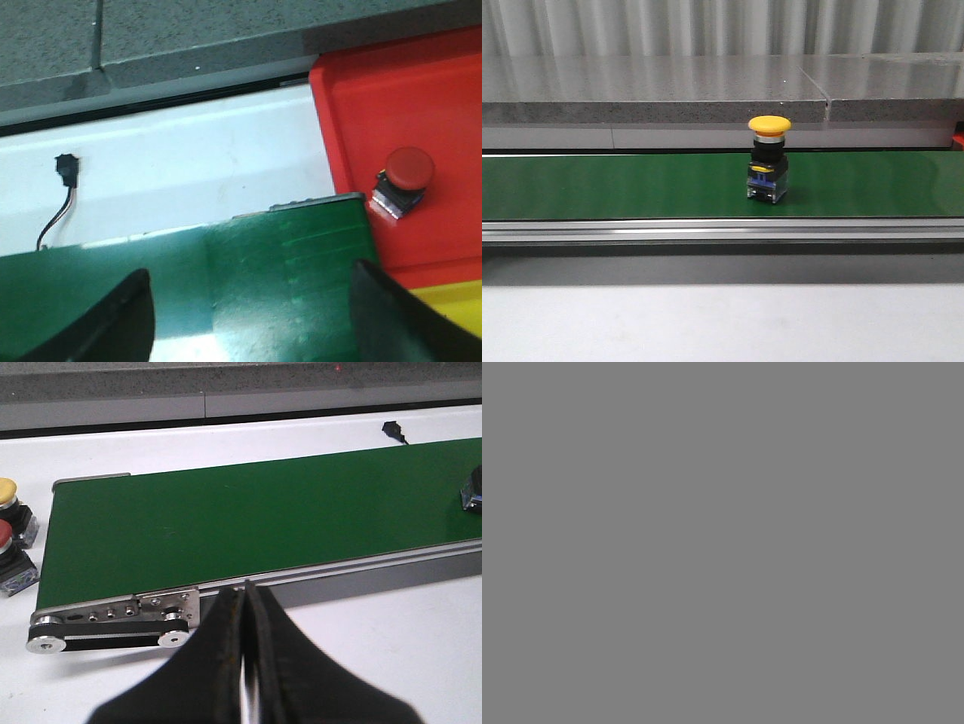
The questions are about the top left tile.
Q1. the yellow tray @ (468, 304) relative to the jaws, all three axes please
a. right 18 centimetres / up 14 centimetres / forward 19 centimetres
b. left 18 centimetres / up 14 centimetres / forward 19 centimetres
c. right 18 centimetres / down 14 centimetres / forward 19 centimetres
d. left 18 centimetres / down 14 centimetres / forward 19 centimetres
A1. c

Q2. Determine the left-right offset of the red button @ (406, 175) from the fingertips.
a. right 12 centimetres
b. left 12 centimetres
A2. a

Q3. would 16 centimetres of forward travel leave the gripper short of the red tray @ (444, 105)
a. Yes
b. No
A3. a

